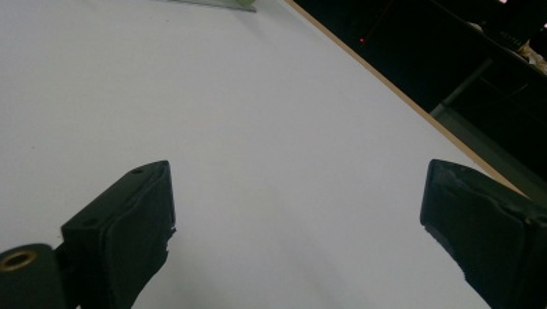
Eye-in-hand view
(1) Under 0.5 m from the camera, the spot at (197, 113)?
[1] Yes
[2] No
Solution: [1]
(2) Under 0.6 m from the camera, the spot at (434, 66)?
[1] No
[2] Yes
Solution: [1]
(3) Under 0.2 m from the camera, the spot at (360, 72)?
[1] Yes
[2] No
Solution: [2]
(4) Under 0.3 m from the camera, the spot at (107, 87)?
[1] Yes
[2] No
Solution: [1]
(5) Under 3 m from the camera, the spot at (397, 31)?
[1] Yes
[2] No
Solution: [1]
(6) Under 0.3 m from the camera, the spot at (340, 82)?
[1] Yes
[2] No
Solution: [2]
